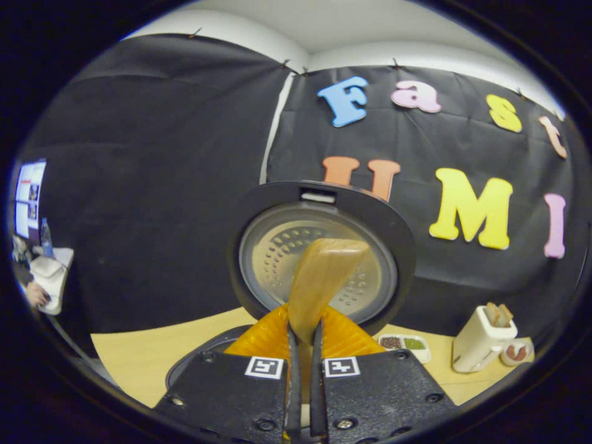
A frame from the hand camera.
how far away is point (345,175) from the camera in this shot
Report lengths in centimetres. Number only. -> 76.6
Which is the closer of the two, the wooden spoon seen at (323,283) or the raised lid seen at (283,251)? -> wooden spoon
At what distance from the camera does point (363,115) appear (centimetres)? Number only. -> 72.7
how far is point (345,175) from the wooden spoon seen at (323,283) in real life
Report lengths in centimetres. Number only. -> 74.4
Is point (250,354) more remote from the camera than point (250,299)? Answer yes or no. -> no
